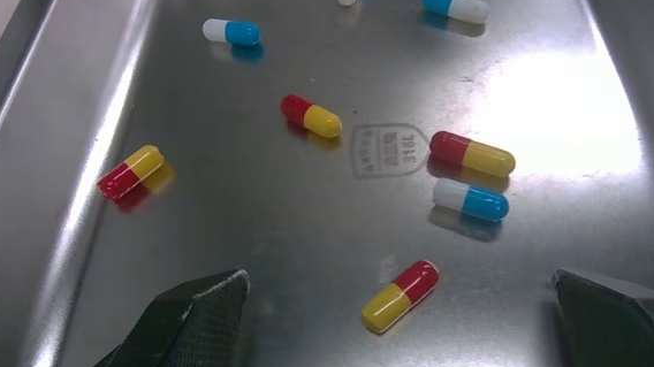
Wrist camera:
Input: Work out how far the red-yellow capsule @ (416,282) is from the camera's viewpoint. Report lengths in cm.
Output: 10.4 centimetres
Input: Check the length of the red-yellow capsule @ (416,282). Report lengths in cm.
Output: 2.1 centimetres
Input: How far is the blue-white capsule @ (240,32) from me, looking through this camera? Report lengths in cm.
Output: 14.7 centimetres
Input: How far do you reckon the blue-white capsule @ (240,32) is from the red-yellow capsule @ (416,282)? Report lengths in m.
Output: 0.104 metres
